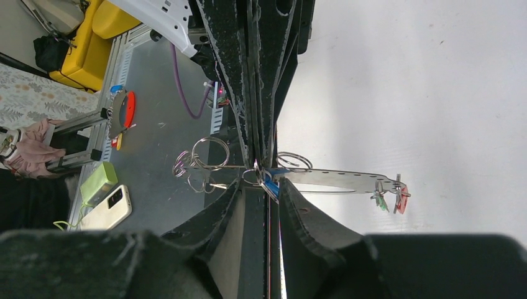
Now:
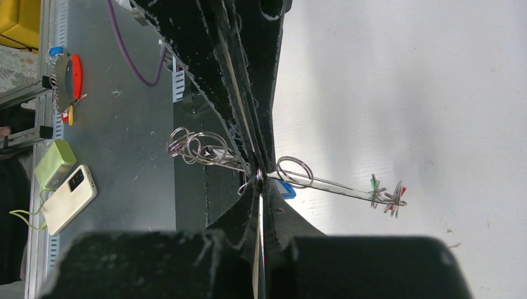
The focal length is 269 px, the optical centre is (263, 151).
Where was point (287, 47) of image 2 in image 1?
[314, 92]
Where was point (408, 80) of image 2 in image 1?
[421, 122]
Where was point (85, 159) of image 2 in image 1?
[125, 180]
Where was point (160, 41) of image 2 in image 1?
[205, 83]
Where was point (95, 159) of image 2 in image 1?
[134, 181]
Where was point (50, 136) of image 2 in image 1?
[98, 159]
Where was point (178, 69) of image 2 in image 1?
[217, 106]
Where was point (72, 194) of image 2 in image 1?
[109, 211]
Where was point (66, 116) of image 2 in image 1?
[115, 142]
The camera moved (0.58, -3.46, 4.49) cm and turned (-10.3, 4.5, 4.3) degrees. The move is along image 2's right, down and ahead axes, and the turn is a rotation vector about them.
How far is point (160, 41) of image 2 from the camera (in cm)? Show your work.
In image 1: (205, 83)
Lens distortion: small
With the camera's turn undone = (205, 83) rotated by (10.3, -4.5, -4.3) degrees = (171, 32)
Disparity in x = 171 - 160 = 11 px
Pixels from centre = 171 - 263 = -92 px
Depth = (focal length · move right - pixels from centre · move ahead) / disparity = (269 · 0.58 - (-92) · 4.49) / 11 = (156.02 - (-413.08)) / 11 = 569.1 / 11 = 51.7 cm
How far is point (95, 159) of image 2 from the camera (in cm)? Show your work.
In image 1: (134, 181)
Lens distortion: small
With the camera's turn undone = (134, 181) rotated by (10.3, -4.5, -4.3) degrees = (109, 143)
Disparity in y = 143 - 159 = -16 px
Pixels from centre = 143 - 151 = -8 px
Depth = (focal length · move down - pixels from centre · move ahead) / disparity = (269 · (-3.46) - (-8) · 4.49) / (-16) = (-930.74 - (-35.92)) / (-16) = -894.82 / (-16) = 55.9 cm
